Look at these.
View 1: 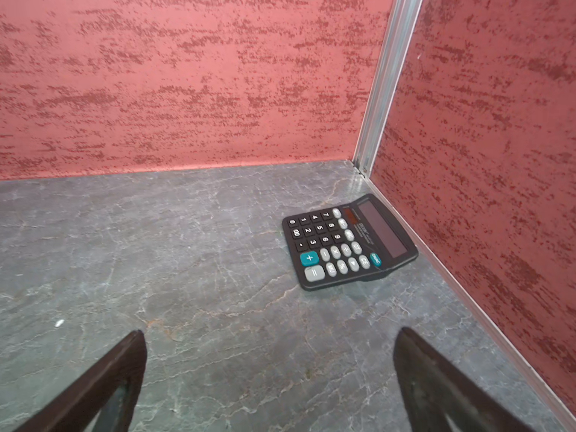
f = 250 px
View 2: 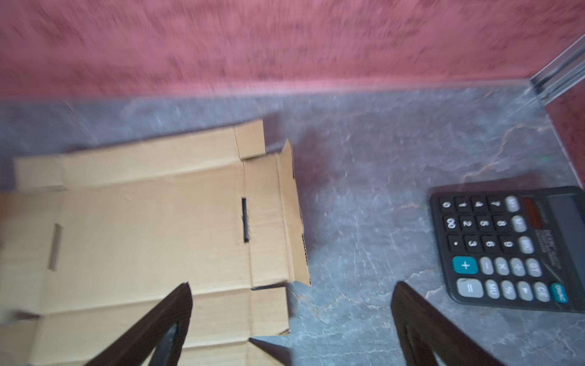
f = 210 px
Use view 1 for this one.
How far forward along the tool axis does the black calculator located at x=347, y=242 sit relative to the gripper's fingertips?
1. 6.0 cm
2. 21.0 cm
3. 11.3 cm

2

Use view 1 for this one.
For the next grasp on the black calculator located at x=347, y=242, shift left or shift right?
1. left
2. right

2

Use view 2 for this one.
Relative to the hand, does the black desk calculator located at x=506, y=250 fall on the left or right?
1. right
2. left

1

